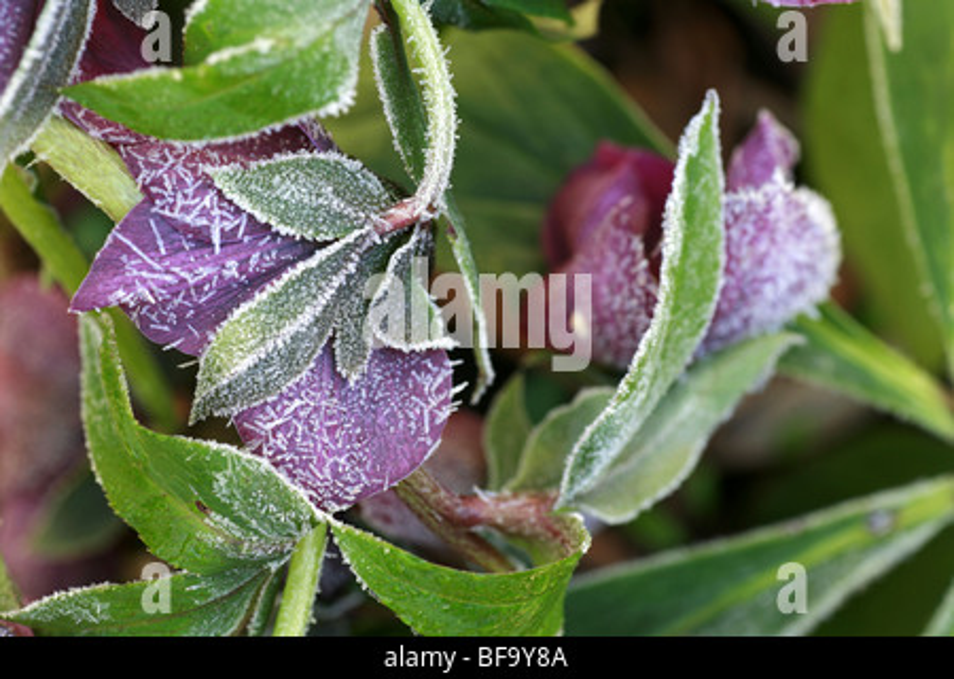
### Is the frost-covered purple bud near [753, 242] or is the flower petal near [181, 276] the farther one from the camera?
the frost-covered purple bud

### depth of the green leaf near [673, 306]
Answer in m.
0.253 m

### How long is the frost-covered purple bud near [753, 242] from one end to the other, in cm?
4.4 cm

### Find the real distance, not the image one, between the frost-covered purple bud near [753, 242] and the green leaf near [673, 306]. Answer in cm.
2.8 cm

